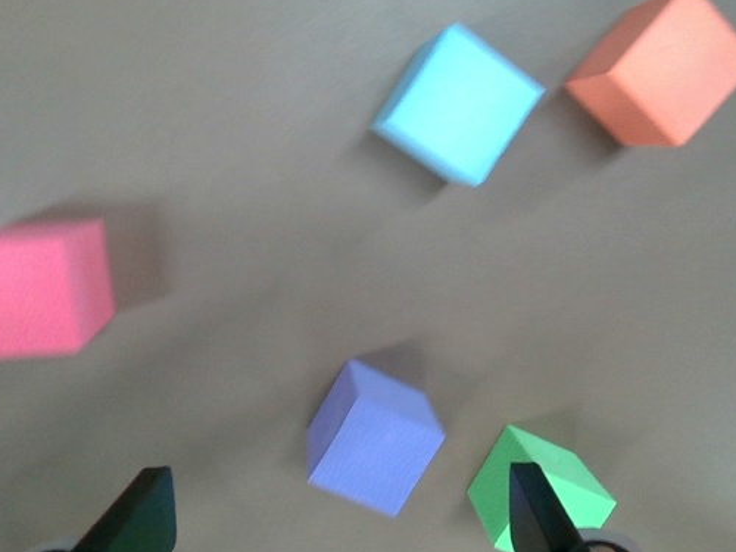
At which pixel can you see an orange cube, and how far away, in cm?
(663, 66), 29.9 cm

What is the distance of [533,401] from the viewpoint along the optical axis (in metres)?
0.41

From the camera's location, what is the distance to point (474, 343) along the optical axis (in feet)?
1.28

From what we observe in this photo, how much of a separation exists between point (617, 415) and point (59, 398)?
0.39 meters

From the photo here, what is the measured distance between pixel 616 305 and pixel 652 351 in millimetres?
48

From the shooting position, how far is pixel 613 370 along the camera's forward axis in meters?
0.41

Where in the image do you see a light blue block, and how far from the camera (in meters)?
[460, 102], 0.292 meters

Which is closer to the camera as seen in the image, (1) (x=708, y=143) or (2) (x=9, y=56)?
(2) (x=9, y=56)

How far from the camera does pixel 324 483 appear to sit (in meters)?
0.34

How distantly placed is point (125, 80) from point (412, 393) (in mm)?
261

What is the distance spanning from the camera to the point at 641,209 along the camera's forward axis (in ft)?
1.24

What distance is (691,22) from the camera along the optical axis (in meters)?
0.29

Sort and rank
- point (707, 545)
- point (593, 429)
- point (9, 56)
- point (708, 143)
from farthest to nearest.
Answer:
point (707, 545), point (593, 429), point (708, 143), point (9, 56)

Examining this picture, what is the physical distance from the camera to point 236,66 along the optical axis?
330 millimetres

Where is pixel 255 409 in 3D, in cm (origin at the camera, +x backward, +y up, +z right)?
(-38.3, -9.0, -7.5)

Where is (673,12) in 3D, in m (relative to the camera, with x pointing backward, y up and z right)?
(-0.294, 0.140, 0.162)

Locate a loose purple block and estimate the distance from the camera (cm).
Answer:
(373, 439), 33.2 cm

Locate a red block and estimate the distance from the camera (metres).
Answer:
[25, 292], 0.290 metres

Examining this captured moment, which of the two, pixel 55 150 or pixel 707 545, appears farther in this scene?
pixel 707 545

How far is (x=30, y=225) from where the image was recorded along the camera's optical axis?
0.34 meters

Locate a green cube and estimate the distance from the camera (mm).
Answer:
(493, 490), 388 mm

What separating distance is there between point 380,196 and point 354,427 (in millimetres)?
141
